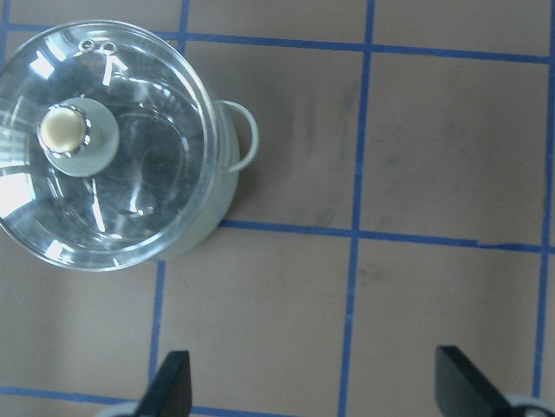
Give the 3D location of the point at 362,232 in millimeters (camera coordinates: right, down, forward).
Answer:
(102, 34, 512)

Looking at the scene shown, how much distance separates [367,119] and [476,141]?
0.464ft

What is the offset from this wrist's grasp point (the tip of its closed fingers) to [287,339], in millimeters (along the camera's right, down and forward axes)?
(-5, 110, 353)

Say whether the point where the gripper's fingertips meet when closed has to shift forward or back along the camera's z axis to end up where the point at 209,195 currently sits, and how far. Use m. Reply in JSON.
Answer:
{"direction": "forward", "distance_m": 0.236}

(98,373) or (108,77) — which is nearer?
(108,77)

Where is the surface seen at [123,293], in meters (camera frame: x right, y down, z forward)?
(-0.207, 0.113, 0.520)

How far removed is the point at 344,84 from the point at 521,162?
24.6cm

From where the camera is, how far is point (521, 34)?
1.671ft

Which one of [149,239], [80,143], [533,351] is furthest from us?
[533,351]

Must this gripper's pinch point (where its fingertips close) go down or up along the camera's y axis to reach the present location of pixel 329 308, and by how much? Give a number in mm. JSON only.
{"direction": "down", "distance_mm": 71}

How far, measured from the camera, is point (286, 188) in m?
0.516

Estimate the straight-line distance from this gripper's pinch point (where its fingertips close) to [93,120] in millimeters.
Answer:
293

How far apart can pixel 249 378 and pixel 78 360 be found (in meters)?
0.224

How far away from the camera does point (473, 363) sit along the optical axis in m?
0.505

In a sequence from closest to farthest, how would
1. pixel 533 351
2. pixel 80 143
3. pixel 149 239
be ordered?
pixel 80 143 → pixel 149 239 → pixel 533 351

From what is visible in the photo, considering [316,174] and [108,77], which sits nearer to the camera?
[108,77]

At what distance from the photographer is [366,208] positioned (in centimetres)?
51.3

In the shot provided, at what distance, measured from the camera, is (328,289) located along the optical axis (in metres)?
0.512

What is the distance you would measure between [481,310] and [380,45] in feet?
1.184

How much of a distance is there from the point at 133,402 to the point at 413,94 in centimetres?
53.5

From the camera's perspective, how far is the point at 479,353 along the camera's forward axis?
505mm

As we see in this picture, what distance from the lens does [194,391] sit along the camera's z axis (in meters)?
0.515

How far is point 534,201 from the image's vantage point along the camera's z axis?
1.661 feet

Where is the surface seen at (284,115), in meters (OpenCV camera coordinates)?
(0.003, -0.116, 0.517)

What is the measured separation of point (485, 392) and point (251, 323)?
425 millimetres

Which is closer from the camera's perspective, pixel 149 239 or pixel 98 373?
pixel 149 239

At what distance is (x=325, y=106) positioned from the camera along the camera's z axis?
1.691ft
